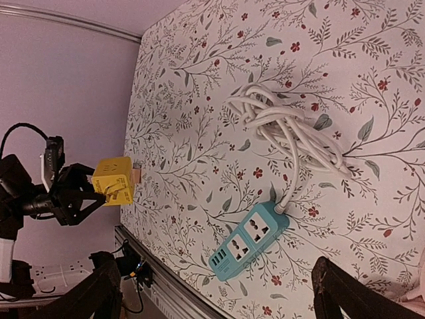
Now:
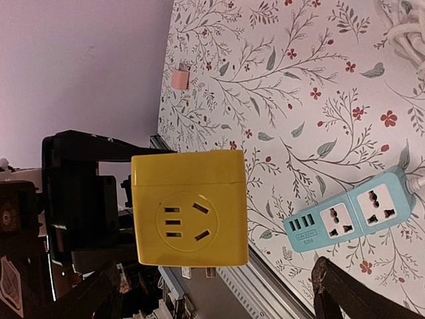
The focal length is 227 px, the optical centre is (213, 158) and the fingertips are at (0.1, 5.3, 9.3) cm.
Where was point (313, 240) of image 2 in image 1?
[228, 268]
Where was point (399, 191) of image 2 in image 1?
[266, 213]
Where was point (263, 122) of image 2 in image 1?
[189, 197]
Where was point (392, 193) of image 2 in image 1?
[262, 216]
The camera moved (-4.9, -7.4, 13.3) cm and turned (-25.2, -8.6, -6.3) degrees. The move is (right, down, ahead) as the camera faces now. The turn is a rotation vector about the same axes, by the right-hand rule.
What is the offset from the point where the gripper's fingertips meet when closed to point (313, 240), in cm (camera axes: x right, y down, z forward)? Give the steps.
In image 1: (228, 268)
Lens distortion: large, but it has little effect on this depth
With the camera's turn undone = (228, 268) rotated by (25.2, 8.6, 6.3) degrees = (254, 164)
Disparity in y = 164 − 240 = -76 px
Pixels from centre = 164 − 158 = 6 px
Depth = (focal length × move down − pixels from centre × move ahead) ÷ disparity = (227 × (-7.4) − 6 × 13.3) ÷ (-76) = (-1679.8 − 79.8) ÷ (-76) = -1759.6 ÷ (-76) = 23.2 cm
Right of the camera ≈ 11.4 cm
Down from the camera ≈ 9.5 cm
From the fingertips = (right, down, depth) − fingertips = (11.4, 9.5, 23.2) − (0.1, 5.3, 9.3) = (11.3, 4.2, 13.9) cm
Is that point where the fingertips would close? no
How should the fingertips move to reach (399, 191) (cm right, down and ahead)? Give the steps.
In image 1: (266, 213)
Lens distortion: too large to triangulate
Estimated depth ≈ 14.9 cm
Right of the camera ≈ 16.1 cm
Down from the camera ≈ 2.9 cm
From the fingertips = (right, down, depth) − fingertips = (16.1, 2.9, 14.9) − (0.1, 5.3, 9.3) = (16.0, -2.4, 5.6) cm
Is that point where the fingertips would close? no
